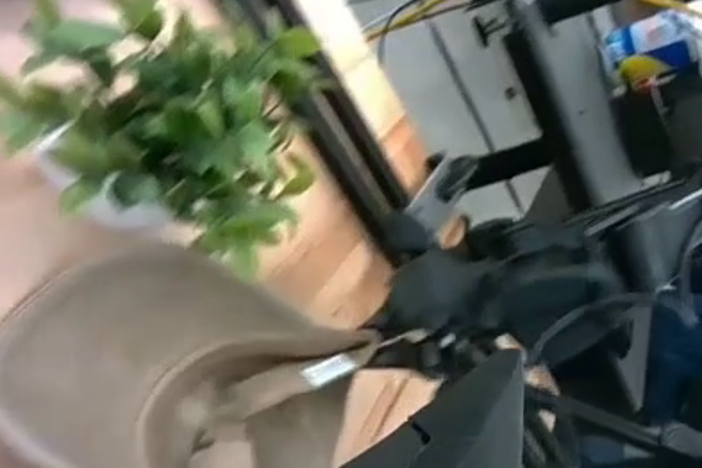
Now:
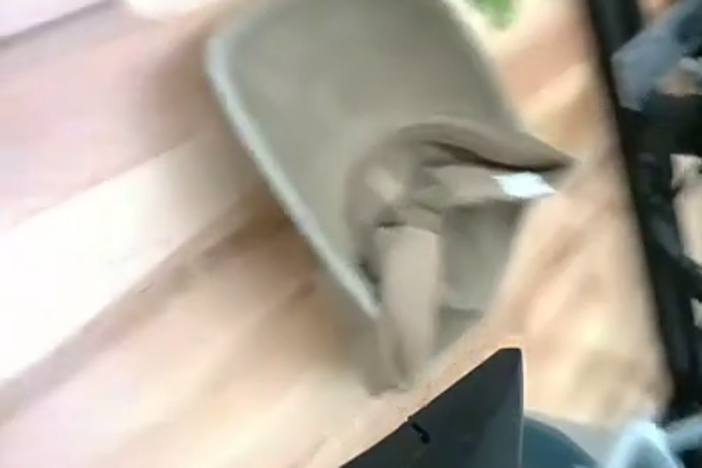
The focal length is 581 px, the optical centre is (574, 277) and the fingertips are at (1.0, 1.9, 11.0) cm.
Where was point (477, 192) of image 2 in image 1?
[279, 391]
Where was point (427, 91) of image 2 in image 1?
[213, 322]
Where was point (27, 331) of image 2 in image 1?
out of view
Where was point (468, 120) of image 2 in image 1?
[258, 336]
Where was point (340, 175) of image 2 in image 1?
[139, 422]
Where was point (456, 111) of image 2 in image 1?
[243, 329]
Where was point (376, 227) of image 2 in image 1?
[191, 454]
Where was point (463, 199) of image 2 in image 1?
[265, 403]
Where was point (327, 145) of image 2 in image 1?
[120, 401]
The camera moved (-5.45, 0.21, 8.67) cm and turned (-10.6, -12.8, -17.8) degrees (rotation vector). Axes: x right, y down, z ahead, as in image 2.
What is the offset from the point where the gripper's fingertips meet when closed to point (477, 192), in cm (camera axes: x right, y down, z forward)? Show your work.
Same point in image 1: (279, 391)
Lens distortion: too large to triangulate
Estimated depth ≈ 35.2 cm
Right of the camera = (x - centre x) * depth / focal length = (477 - 574) * 35.2 / 581 = -5.9 cm
Down from the camera = (y - centre y) * depth / focal length = (192 - 277) * 35.2 / 581 = -5.1 cm
From the fingertips = (right, down, depth) - fingertips = (-5.9, -5.1, 35.2) - (1.0, 1.9, 11.0) = (-6.9, -7.0, 24.2) cm
Between the fingers? no
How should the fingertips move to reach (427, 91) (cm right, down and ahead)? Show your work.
Same point in image 1: (213, 322)
Lens distortion: too large to triangulate
Estimated depth ≈ 31.6 cm
Right of the camera = (x - centre x) * depth / focal length = (427 - 574) * 31.6 / 581 = -8.0 cm
Down from the camera = (y - centre y) * depth / focal length = (91 - 277) * 31.6 / 581 = -10.1 cm
From the fingertips = (right, down, depth) - fingertips = (-8.0, -10.1, 31.6) - (1.0, 1.9, 11.0) = (-9.0, -12.0, 20.6) cm
Between the fingers? no
